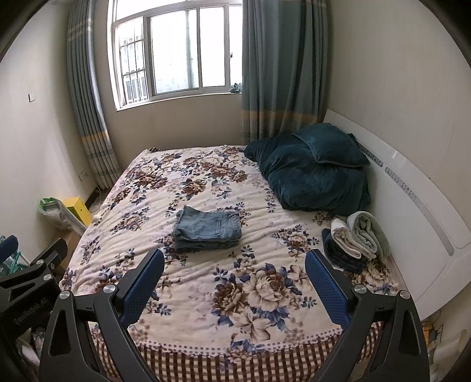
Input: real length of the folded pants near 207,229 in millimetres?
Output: Around 310mm.
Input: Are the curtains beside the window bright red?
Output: No, the curtains are a greyish blue with a lighter band lower down.
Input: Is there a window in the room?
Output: Yes, there is a window on the far wall.
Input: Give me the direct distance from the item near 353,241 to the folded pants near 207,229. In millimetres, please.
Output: Around 718mm.
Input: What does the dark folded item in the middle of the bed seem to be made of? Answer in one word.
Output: Fabric
